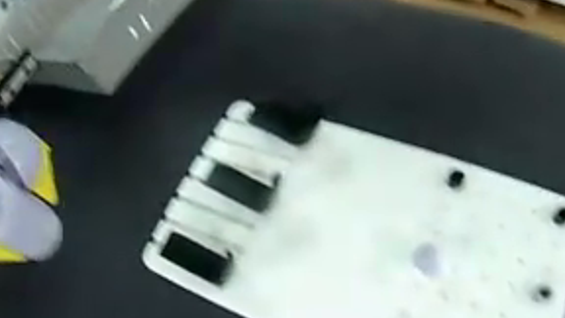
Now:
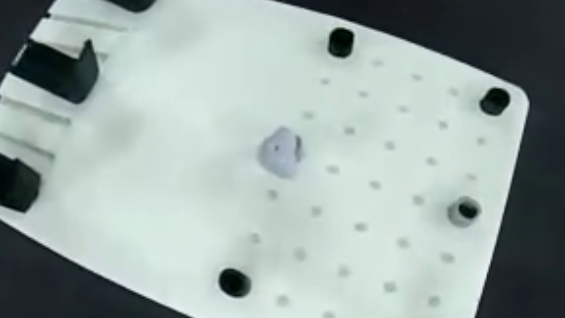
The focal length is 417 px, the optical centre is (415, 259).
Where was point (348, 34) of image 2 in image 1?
[461, 174]
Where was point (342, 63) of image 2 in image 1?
[458, 195]
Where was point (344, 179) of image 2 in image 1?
[463, 275]
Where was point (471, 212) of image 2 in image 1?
[547, 294]
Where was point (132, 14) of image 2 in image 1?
[294, 148]
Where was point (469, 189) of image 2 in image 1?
[546, 278]
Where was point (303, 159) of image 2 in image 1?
[437, 264]
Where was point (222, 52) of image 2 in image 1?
[370, 183]
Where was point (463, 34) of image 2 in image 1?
[538, 162]
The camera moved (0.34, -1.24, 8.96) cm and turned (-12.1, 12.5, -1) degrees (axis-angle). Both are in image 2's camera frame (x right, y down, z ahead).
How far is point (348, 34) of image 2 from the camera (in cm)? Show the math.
Same point in image 1: (461, 174)
Lens distortion: too large to triangulate
Depth by eye ≈ 17.0 cm
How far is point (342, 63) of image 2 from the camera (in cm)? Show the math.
Same point in image 1: (458, 195)
Lens distortion: too large to triangulate
Depth by eye ≈ 18.0 cm
